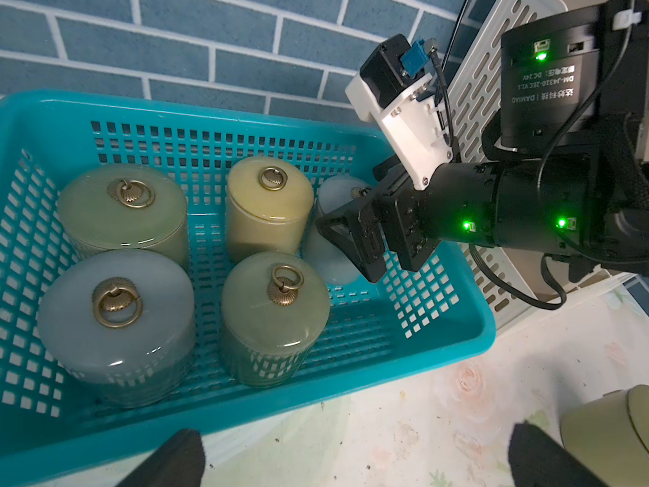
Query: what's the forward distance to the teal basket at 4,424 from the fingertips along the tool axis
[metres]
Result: 0.052 m.
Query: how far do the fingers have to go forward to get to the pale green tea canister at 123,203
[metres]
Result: 0.158 m.
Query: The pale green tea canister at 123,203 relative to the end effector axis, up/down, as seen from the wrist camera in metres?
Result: 0.010 m up.
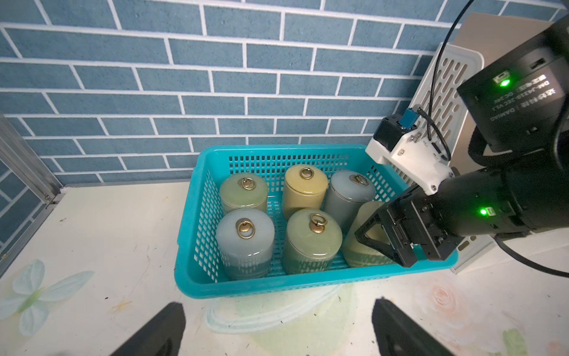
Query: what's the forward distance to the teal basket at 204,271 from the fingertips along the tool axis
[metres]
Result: 0.128 m.
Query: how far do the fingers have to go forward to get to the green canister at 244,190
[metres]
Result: 0.224 m.
